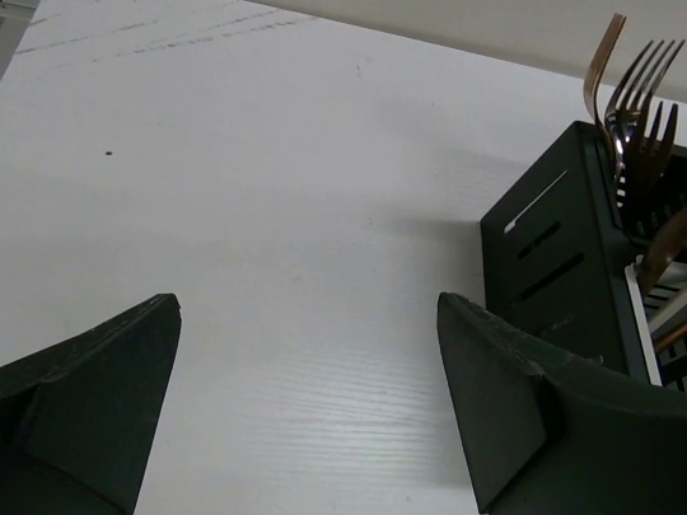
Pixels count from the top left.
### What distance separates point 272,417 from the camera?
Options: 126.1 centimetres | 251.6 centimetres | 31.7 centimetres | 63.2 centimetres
31.7 centimetres

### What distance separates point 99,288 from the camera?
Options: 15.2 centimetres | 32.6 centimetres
32.6 centimetres

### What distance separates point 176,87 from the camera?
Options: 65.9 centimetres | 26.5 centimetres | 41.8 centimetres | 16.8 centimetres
41.8 centimetres

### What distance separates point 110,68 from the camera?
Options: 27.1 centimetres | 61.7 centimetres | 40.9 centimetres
40.9 centimetres

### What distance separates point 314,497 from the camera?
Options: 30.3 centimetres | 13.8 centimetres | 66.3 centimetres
30.3 centimetres

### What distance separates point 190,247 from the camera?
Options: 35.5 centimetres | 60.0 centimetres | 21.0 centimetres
35.5 centimetres

